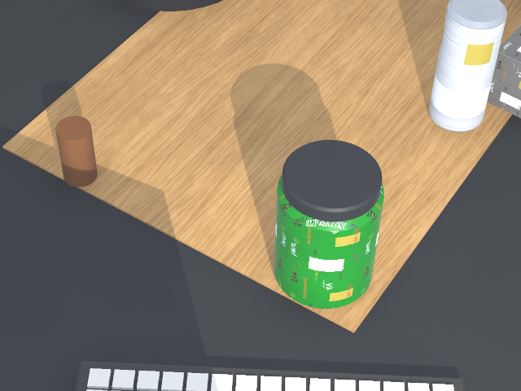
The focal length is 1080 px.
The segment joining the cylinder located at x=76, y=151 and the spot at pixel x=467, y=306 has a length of 0.365 metres.
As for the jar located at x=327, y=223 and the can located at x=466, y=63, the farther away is the can.
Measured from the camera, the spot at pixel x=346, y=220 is 0.819 metres away.
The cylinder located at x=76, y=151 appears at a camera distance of 0.956 metres.
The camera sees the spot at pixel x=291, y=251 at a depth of 0.859 metres.
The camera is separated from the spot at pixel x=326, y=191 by 0.822 metres.
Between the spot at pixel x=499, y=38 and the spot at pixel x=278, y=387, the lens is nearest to the spot at pixel x=278, y=387.
